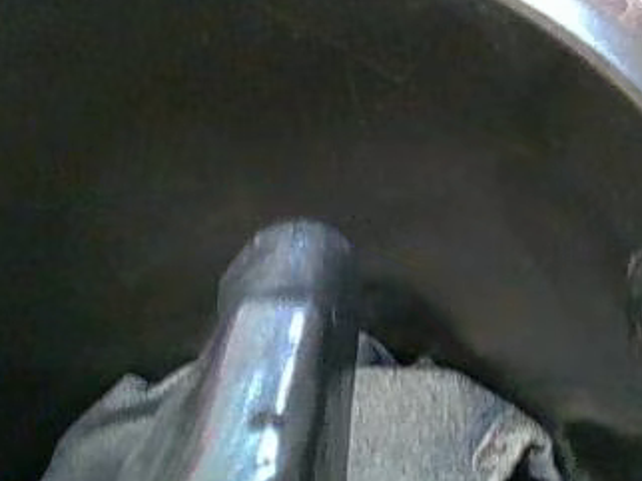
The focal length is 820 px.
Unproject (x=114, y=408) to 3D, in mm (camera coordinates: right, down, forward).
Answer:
(-72, 59, 303)

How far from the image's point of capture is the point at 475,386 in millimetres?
257

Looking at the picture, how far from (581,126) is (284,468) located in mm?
99

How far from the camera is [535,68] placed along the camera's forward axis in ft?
0.458

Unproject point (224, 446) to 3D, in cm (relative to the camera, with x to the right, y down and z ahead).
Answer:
(-0.7, 1.5, 6.2)

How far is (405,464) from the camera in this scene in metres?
0.254

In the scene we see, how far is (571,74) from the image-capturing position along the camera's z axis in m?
0.132

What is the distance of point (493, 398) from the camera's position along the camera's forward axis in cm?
25.4

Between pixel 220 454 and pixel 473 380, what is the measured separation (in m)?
0.207

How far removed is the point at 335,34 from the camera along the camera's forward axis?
17.8cm

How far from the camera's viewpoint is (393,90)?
17.9cm

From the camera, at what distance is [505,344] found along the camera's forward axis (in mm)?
238

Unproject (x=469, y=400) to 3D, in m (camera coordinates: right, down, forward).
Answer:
(0.047, 0.051, 0.257)

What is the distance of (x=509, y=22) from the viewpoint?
0.136 m
